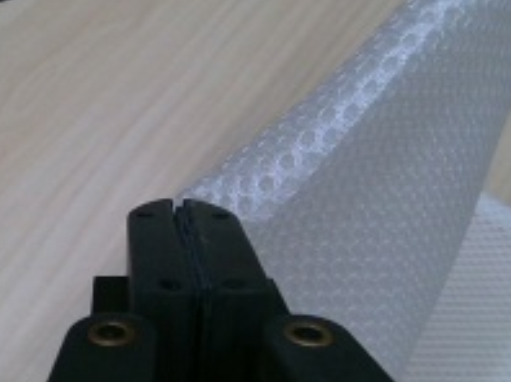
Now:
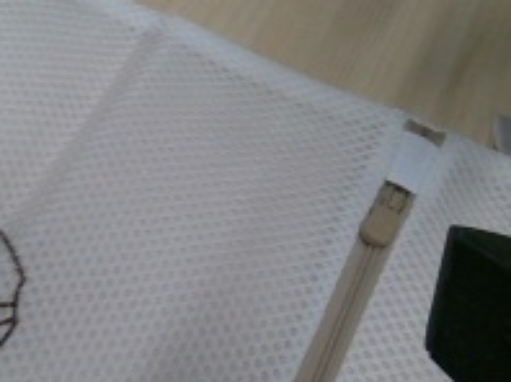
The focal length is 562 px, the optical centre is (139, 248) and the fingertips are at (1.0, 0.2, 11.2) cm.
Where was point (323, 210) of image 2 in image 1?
out of view
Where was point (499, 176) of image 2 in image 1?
out of view
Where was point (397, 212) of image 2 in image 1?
out of view
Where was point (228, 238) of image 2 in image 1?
[456, 367]
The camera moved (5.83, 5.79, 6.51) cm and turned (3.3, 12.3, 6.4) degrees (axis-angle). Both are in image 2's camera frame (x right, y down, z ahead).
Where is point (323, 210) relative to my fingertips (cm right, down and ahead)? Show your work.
Same point in image 1: out of view, so can't triangulate
Depth by eye ≈ 20.6 cm
Right of the camera = (x - centre x) · depth / focal length = (323 - 139) · 20.6 / 562 = 6.7 cm
Down from the camera = (y - centre y) · depth / focal length = (210 - 248) · 20.6 / 562 = -1.4 cm
Offset = (right, down, depth) - fingertips = (6.7, -1.4, 20.6) - (1.0, 0.2, 11.2) = (5.7, -1.6, 9.4) cm
Would closing now pinch that exact spot? no
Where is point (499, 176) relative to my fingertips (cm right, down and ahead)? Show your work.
Same point in image 1: out of view, so can't triangulate
Depth by eye ≈ 21.3 cm
Right of the camera ≈ 13.8 cm
Down from the camera ≈ -2.7 cm
Offset = (right, down, depth) - fingertips = (13.8, -2.7, 21.3) - (1.0, 0.2, 11.2) = (12.8, -2.9, 10.1) cm
Would closing now pinch that exact spot? no
